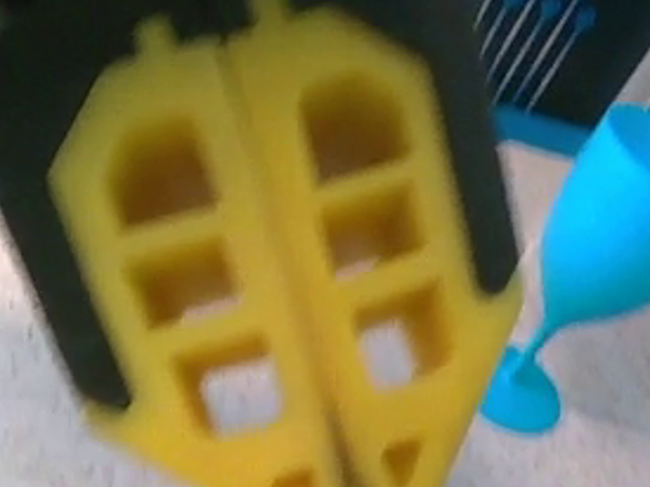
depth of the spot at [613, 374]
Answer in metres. 0.585 metres
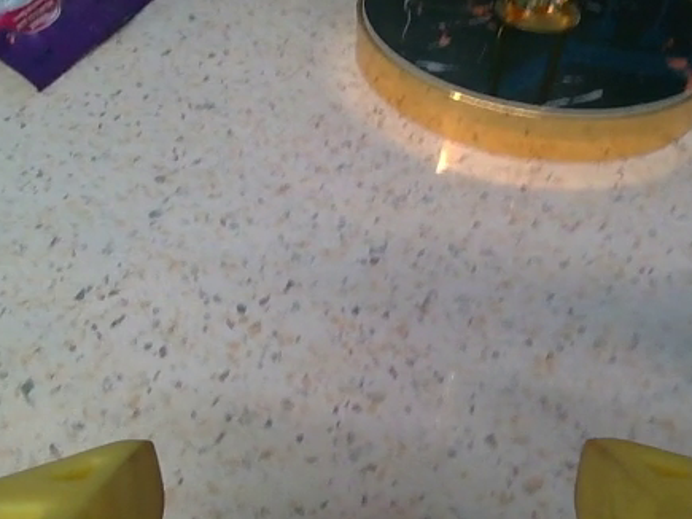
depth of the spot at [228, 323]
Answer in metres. 0.178 metres
